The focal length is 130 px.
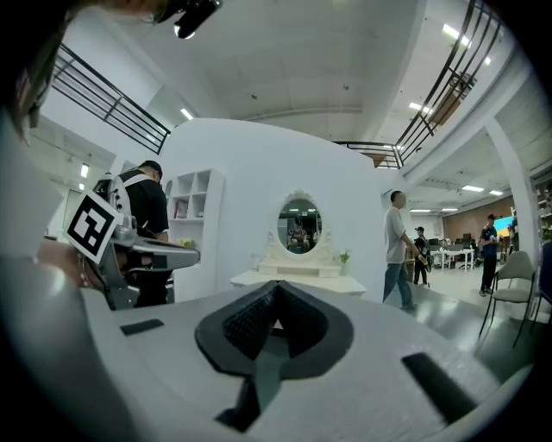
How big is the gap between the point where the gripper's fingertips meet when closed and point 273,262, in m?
1.21

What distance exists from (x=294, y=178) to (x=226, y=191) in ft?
2.86

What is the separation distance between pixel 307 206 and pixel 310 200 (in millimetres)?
68

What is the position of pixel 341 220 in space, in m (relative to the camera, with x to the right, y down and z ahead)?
(0.644, 0.035, 1.214)

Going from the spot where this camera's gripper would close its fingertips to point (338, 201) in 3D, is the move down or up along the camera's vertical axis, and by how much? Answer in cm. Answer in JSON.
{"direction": "up", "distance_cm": 21.3}

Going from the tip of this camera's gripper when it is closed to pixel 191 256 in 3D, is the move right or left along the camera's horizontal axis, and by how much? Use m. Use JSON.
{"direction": "left", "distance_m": 0.124}

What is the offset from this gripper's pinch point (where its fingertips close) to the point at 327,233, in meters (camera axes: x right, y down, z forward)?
(0.487, 0.105, 1.087)

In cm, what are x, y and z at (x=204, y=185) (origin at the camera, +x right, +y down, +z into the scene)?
(-96.0, -42.3, 155.9)

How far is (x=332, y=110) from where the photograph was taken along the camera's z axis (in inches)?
156.60

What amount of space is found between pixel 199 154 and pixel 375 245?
9.009ft

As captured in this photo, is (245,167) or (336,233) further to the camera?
(245,167)

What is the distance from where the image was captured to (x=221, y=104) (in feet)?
12.82

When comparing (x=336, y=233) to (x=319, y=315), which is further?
(x=336, y=233)

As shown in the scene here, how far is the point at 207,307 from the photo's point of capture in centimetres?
6.2

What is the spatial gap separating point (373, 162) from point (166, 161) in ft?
11.69

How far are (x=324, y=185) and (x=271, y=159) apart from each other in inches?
28.34

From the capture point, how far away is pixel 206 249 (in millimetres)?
1299

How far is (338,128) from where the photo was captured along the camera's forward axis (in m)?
4.62

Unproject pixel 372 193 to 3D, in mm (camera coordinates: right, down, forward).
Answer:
(1020, -251, 1203)

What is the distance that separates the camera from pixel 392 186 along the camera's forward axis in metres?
2.77

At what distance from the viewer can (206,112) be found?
3.73 m

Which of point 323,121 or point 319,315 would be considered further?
point 323,121

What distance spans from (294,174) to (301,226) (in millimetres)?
588

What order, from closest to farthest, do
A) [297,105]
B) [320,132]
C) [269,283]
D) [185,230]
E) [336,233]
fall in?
[269,283] → [336,233] → [185,230] → [297,105] → [320,132]

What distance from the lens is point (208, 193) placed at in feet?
4.41

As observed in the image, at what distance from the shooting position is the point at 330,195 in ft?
4.21

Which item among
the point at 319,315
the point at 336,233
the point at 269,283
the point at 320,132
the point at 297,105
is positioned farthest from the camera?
the point at 320,132
